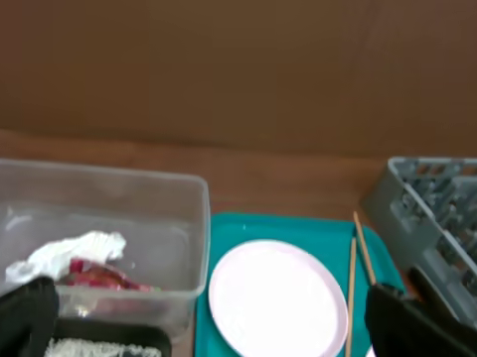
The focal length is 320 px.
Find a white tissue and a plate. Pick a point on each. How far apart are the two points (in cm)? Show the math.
White tissue: at (96, 247), depth ≈ 43.0 cm
Plate: at (275, 296), depth ≈ 44.6 cm
Offset across the image ≈ 25.2 cm
Depth offset = 44.6 - 43.0 = 1.6 cm
Total distance = √(offset across the image² + depth offset²) = √(25.2² + 1.6²) = 25.3 cm
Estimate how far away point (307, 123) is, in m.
0.664
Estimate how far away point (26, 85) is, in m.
0.589
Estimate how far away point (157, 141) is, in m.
0.683
